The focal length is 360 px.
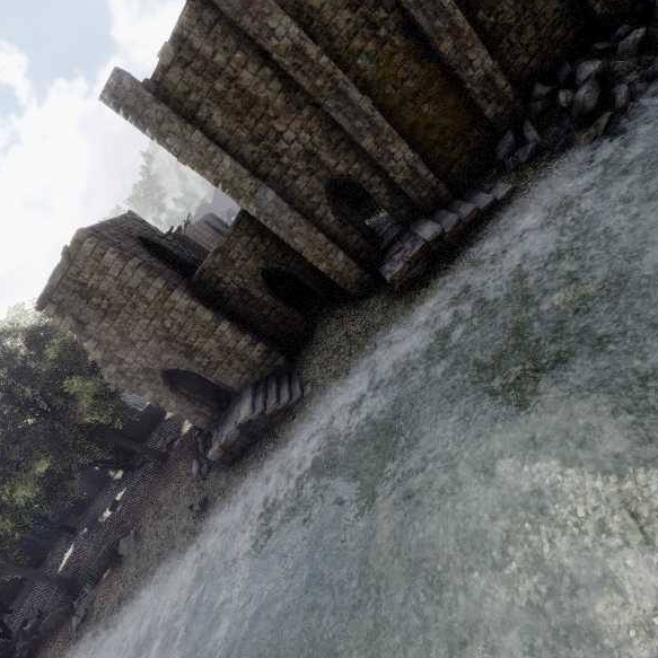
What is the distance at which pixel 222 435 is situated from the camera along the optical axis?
18.1 meters

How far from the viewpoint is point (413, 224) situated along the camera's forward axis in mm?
16445

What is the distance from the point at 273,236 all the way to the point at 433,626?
1506 centimetres

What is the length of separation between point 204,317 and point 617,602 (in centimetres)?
1628

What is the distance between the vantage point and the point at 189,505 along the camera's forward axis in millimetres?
18940

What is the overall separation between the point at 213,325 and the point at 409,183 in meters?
11.0

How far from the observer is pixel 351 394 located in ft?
48.8

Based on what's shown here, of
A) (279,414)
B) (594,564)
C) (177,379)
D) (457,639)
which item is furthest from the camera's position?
(177,379)

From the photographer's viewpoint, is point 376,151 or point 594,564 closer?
point 594,564

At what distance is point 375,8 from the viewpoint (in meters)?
13.1

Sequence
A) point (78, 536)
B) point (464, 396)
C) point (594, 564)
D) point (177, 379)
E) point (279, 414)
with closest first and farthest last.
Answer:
point (594, 564), point (464, 396), point (279, 414), point (177, 379), point (78, 536)

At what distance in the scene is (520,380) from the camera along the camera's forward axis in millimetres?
9708

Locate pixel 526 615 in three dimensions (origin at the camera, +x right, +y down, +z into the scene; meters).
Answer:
(3.77, 5.47, 6.71)

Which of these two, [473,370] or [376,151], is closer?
[473,370]

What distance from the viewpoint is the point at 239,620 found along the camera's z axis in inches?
493

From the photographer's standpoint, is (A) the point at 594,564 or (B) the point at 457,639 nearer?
(A) the point at 594,564

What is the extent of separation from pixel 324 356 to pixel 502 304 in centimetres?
853

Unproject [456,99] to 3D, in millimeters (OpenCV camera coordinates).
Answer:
(5172, -9246, 14550)

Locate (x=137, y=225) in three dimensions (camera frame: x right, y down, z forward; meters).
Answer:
(-10.00, -5.41, 19.27)

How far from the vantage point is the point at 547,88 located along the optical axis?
45.8ft

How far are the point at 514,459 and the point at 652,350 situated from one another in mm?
3886

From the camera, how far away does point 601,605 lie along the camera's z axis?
19.7 ft

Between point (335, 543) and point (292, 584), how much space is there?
2.09m
